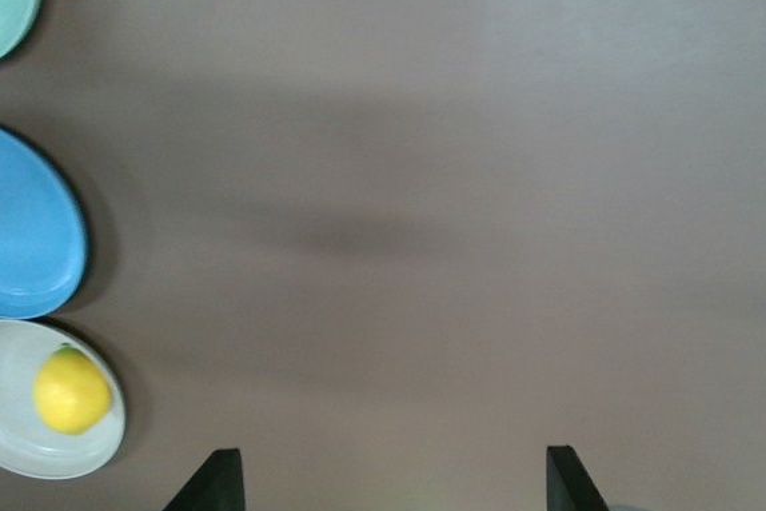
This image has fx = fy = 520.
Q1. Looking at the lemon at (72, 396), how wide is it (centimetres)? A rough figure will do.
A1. 7cm, roughly.

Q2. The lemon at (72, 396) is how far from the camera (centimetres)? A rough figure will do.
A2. Approximately 50cm.

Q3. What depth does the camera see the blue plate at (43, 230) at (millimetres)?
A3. Maybe 474mm.

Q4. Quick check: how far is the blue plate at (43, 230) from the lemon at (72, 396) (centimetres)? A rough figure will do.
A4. They're about 16cm apart.

